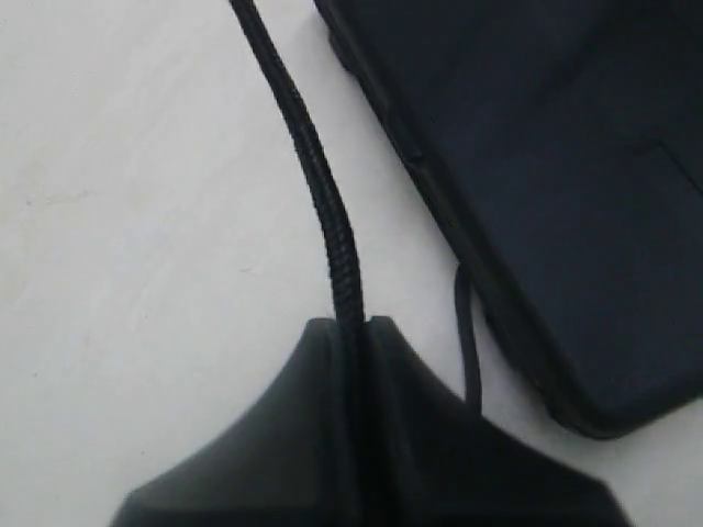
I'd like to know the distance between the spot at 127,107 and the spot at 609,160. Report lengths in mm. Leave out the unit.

258

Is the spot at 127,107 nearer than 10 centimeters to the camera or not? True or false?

false

